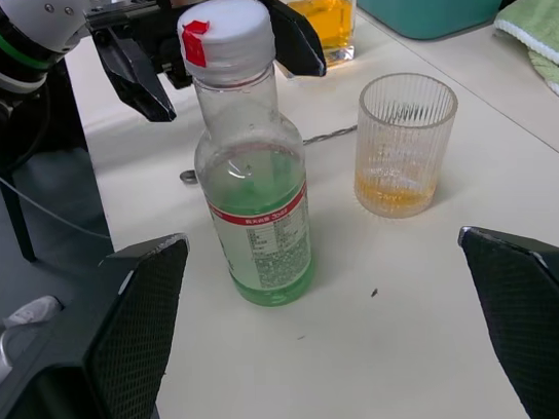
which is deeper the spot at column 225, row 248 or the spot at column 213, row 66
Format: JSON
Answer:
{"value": "spot at column 225, row 248"}
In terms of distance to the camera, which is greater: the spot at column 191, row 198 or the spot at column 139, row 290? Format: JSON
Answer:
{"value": "spot at column 191, row 198"}
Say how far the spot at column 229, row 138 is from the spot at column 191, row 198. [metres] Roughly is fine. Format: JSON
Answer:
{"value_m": 0.18}
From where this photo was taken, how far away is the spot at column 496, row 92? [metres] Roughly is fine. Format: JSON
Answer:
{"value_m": 0.43}
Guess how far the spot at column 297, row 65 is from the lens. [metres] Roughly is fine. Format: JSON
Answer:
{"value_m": 0.21}
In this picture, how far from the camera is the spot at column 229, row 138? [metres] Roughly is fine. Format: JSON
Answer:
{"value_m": 0.19}
